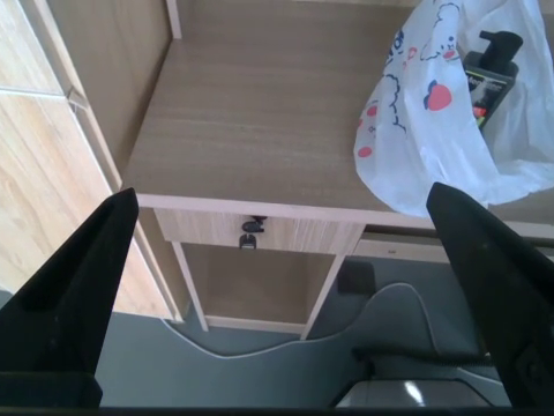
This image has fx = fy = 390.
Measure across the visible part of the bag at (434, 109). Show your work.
Actual span ≈ 24.8 cm
Opposite edges: (358, 130), (553, 77)
Apparent span = √((553 − 358)² + (130 − 77)²) = 202 px
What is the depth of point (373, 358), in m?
1.060
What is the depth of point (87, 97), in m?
0.436
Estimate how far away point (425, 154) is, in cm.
39.8
